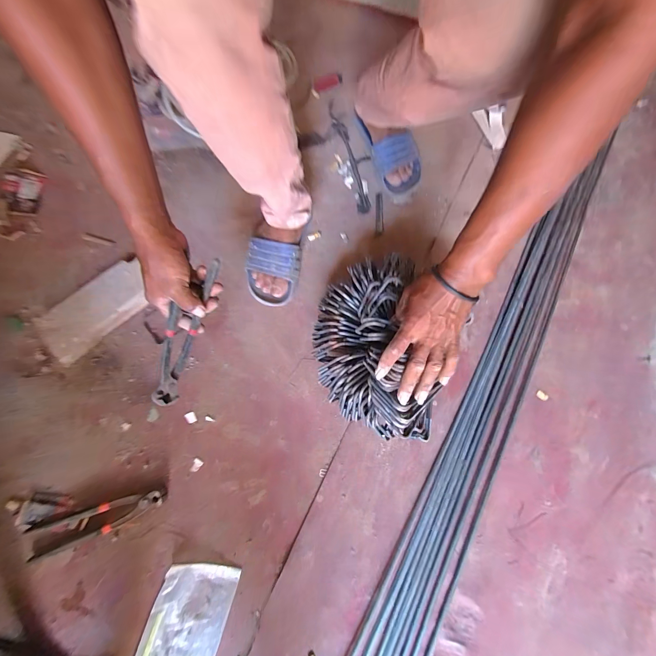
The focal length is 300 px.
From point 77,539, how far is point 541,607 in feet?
2.502

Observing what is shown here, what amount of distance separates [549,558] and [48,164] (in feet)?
4.395

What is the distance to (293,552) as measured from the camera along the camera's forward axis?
49.2 centimetres

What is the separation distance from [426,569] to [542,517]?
0.222 metres

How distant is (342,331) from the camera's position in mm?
482

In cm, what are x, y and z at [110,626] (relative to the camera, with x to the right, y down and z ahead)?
(-34.1, 46.9, 46.9)

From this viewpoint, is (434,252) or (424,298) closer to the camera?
(424,298)

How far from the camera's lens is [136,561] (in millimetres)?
492

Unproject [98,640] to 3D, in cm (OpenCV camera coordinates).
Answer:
(-35.6, 48.5, 46.4)

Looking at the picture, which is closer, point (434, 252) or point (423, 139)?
point (434, 252)

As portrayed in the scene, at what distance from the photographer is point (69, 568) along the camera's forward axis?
1.619 feet

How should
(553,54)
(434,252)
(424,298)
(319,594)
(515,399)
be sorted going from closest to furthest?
(553,54)
(424,298)
(319,594)
(515,399)
(434,252)

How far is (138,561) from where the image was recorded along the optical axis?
1.615ft

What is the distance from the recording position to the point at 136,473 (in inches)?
20.73

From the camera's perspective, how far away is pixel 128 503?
508mm

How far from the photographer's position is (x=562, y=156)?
0.825 ft

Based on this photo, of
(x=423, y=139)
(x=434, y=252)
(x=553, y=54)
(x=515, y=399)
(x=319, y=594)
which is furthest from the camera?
(x=423, y=139)

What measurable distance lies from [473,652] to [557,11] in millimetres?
811

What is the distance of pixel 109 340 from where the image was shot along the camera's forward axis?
59.6 centimetres

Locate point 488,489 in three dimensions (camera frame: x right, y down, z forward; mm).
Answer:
(278, 280, 517)

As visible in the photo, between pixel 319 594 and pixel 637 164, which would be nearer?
pixel 319 594

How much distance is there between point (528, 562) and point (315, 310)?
0.568 meters

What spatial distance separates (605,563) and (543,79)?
708 millimetres
